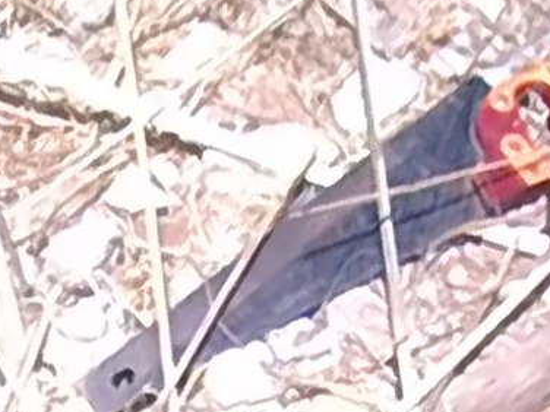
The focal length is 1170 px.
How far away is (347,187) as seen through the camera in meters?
0.954

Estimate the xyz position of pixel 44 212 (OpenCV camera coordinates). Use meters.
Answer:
(-0.184, 0.005, 0.955)

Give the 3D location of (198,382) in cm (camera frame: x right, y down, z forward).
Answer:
(-5.4, 12.5, 83.5)

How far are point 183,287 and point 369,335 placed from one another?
149 mm

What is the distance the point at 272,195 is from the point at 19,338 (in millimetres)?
226

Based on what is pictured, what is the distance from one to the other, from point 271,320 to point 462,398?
0.155 m

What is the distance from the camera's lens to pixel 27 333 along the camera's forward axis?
2.908 ft

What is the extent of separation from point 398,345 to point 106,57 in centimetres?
38.4

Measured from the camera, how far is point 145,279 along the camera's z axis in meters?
0.902

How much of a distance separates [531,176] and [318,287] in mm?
215

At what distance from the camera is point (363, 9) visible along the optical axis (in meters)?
1.081

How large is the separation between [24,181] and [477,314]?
0.382 metres

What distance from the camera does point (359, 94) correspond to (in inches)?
40.50

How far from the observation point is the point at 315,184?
94.8 cm

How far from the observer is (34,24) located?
3.554ft

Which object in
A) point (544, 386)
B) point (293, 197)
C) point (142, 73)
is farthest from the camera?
point (142, 73)

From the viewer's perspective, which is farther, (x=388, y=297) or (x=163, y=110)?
(x=163, y=110)

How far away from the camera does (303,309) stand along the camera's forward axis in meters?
0.882

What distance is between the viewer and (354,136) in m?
0.995

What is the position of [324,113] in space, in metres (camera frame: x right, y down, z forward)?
(0.043, -0.081, 1.029)

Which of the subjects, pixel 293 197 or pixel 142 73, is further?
pixel 142 73

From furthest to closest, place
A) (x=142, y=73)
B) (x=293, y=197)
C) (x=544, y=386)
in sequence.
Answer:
1. (x=142, y=73)
2. (x=293, y=197)
3. (x=544, y=386)

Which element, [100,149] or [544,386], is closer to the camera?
[544,386]
